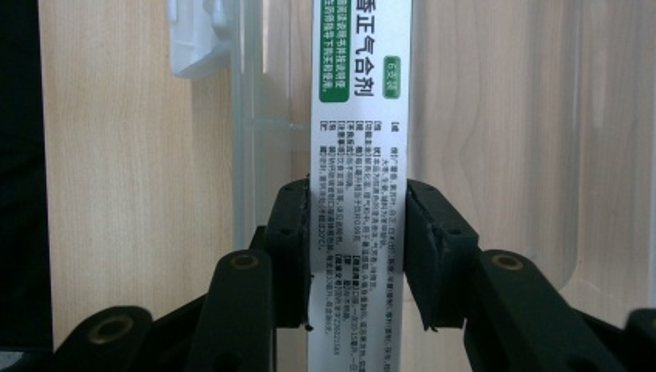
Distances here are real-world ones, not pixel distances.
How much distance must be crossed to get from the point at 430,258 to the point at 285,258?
0.033 meters

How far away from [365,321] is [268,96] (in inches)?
5.75

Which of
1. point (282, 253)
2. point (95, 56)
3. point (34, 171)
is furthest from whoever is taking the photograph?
point (34, 171)

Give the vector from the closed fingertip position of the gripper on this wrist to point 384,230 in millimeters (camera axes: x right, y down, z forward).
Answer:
(7, 6, -18)

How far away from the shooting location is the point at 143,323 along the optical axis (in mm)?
57

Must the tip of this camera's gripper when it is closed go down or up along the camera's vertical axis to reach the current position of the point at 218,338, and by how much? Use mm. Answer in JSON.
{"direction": "down", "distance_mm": 17}

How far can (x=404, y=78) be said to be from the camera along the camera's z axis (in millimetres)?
92

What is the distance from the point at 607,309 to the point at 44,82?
36.7cm

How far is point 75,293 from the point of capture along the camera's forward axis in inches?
7.93

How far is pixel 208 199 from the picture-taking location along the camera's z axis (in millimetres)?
201

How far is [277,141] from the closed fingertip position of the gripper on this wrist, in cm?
10.1

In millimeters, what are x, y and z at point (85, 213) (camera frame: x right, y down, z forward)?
(-145, 16, 200)

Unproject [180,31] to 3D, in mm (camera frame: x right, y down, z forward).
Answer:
(-63, -66, 144)

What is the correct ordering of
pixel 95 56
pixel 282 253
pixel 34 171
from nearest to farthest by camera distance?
pixel 282 253, pixel 95 56, pixel 34 171

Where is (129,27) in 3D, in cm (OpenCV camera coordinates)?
(-11.7, -9.4, 19.8)

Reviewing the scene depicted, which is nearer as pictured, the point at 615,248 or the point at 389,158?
the point at 389,158

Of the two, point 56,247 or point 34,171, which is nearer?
point 56,247

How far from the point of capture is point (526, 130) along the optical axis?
202 millimetres

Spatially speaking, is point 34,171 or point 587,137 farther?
point 34,171

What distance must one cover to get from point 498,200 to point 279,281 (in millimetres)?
171

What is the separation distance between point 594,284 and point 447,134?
0.427 feet

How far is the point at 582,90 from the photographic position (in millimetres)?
201

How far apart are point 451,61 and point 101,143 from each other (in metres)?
0.214

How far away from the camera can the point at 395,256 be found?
0.094 metres

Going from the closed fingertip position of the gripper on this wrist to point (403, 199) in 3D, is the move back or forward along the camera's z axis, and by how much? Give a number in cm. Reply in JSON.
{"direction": "back", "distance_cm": 1.9}

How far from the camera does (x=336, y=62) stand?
0.303 feet

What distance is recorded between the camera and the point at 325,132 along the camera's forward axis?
9.4cm
